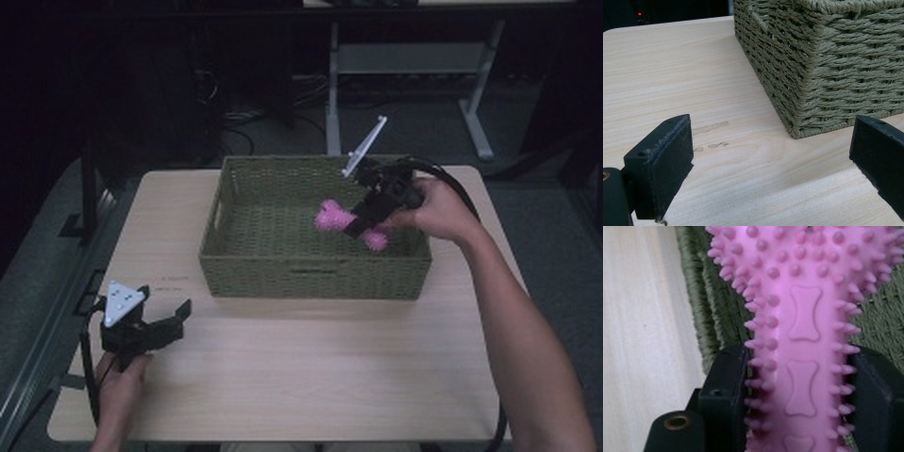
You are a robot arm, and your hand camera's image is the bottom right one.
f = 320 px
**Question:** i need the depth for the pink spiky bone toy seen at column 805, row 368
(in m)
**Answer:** 0.075

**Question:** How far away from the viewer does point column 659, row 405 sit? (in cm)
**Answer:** 26.9

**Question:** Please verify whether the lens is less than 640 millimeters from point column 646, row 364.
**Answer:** yes

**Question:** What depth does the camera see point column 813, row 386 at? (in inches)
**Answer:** 2.9

